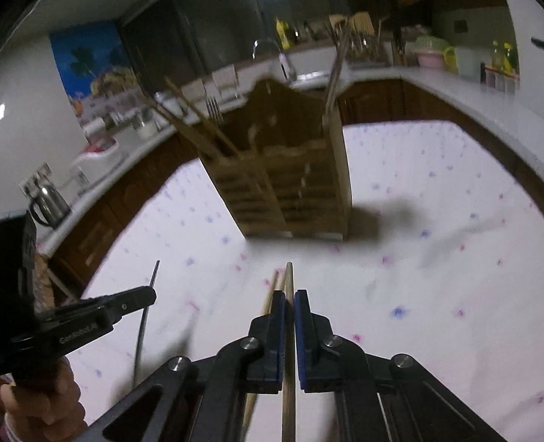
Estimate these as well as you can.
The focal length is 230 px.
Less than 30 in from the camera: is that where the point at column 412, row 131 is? Yes.
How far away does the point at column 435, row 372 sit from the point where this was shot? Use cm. Approximately 11 cm.
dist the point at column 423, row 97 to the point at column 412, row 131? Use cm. Approximately 49 cm.
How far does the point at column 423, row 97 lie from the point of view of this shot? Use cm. Close to 68 cm.
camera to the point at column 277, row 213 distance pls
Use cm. It's about 27 cm away.
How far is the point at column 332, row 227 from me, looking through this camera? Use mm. The depth is 254 mm.
